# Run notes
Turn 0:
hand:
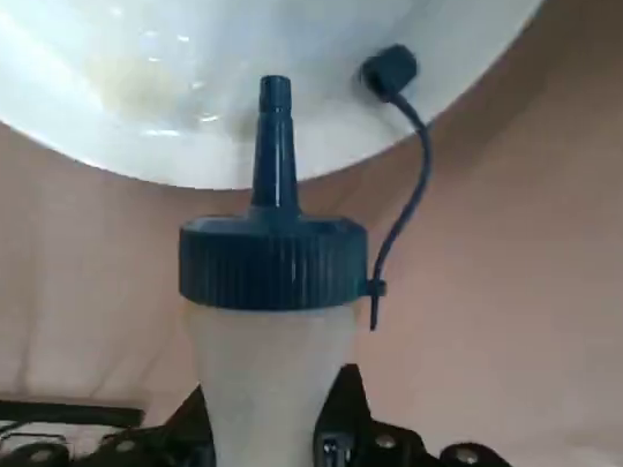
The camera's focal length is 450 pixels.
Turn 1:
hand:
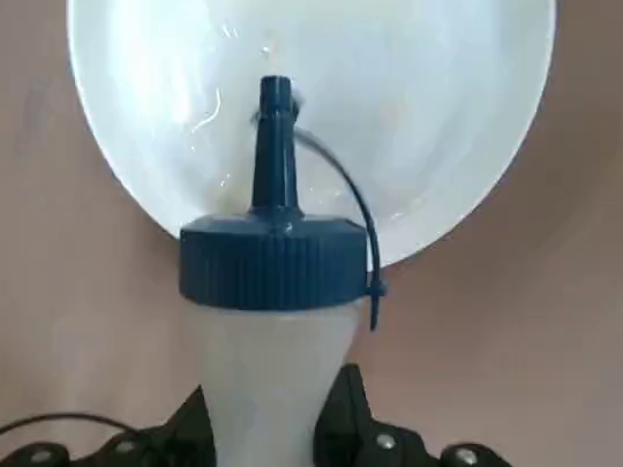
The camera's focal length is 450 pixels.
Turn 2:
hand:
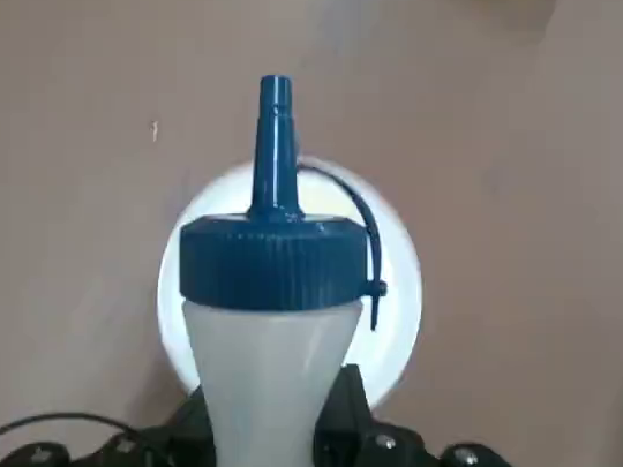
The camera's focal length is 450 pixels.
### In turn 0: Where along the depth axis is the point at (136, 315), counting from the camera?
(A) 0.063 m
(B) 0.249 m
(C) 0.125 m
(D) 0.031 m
B

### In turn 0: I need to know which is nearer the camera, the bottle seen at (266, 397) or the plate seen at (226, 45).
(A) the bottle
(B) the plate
A

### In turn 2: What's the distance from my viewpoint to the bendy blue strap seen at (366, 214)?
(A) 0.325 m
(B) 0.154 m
A

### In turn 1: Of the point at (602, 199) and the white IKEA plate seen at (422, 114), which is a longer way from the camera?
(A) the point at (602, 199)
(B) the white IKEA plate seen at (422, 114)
A

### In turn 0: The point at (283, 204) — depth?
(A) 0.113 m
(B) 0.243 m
A

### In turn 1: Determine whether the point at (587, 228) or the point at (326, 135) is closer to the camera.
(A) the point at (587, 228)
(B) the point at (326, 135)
B

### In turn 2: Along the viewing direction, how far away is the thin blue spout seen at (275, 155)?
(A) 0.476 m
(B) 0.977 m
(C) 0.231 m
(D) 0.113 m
D

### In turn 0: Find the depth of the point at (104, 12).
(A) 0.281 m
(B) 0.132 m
B

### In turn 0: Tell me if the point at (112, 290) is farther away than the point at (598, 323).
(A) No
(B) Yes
A

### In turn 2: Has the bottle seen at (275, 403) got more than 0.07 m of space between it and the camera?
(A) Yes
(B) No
A

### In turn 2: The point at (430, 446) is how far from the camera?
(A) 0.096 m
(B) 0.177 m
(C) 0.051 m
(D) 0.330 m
D

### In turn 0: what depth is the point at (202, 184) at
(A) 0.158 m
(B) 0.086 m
A

